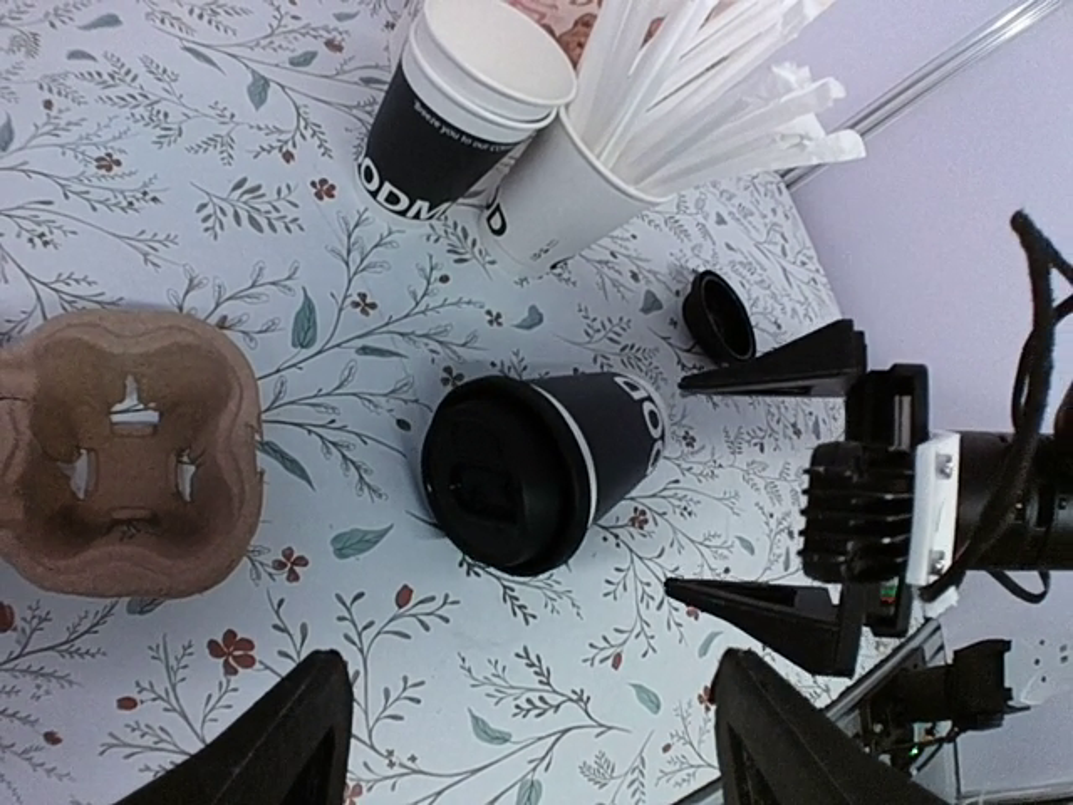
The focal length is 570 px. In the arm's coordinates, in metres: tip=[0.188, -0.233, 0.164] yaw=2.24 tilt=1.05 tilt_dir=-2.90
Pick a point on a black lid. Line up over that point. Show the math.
Black lid: at (505, 490)
Where the gripper would land: (309, 660)
Gap right in the picture ≈ 0.059 m
Gap up in the picture ≈ 0.073 m
Picture right, in the arm's axes = (cos(yaw), sin(yaw)) = (cos(2.24), sin(2.24)) = (-0.620, 0.784)
Picture up, in the arm's axes = (-sin(yaw), cos(yaw)) = (-0.784, -0.620)
Move = gap right × picture right + gap up × picture up = 0.059 × (-0.620, 0.784) + 0.073 × (-0.784, -0.620) = (-0.094, 0.001) m
Goal = tip + move = (0.188, -0.233) + (-0.094, 0.001) = (0.094, -0.232) m
Length of the move = √((-0.094)² + 0.001²) = 0.094 m
Lined up before the move (within 0.02 m)? 0.094 ≥ 0.02, so no
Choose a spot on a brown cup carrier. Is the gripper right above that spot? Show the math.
Brown cup carrier: at (131, 410)
Where the gripper would land: (309, 660)
Gap right in the picture ≈ -0.093 m
Gap up in the picture ≈ 0.090 m
Picture right, in the arm's axes = (cos(yaw), sin(yaw)) = (cos(2.24), sin(2.24)) = (-0.620, 0.784)
Picture up, in the arm's axes = (-sin(yaw), cos(yaw)) = (-0.784, -0.620)
Move = gap right × picture right + gap up × picture up = -0.093 × (-0.620, 0.784) + 0.090 × (-0.784, -0.620) = (-0.013, -0.129) m
Goal = tip + move = (0.188, -0.233) + (-0.013, -0.129) = (0.175, -0.362) m
Length of the move = √((-0.013)² + (-0.129)²) = 0.130 m
Lined up (within 0.02 m)? 0.130 ≥ 0.02, so no
